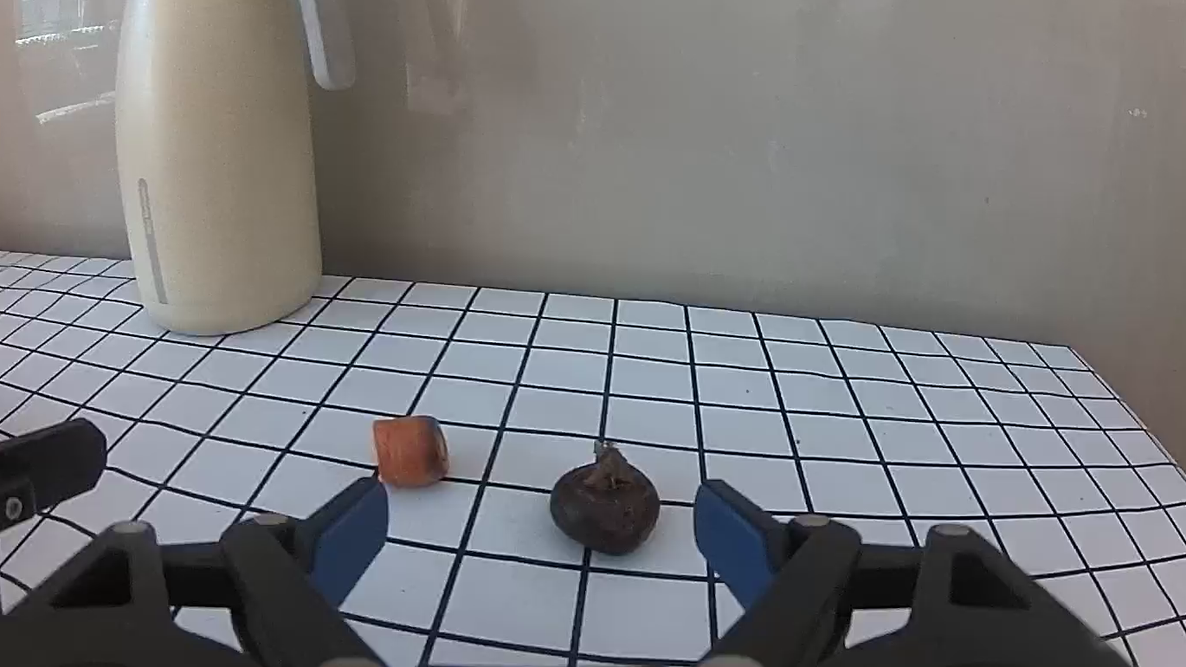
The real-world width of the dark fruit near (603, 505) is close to 3.9 centimeters.
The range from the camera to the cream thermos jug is 32.1 centimeters.
